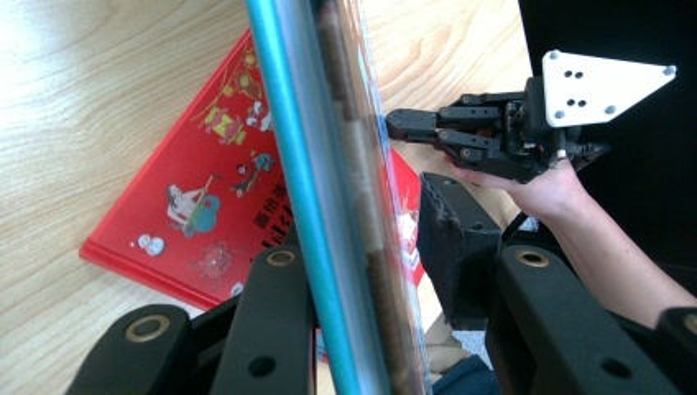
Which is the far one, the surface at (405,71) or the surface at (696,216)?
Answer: the surface at (696,216)
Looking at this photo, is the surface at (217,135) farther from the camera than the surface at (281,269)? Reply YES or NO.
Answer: YES
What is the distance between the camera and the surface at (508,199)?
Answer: 44.3 cm
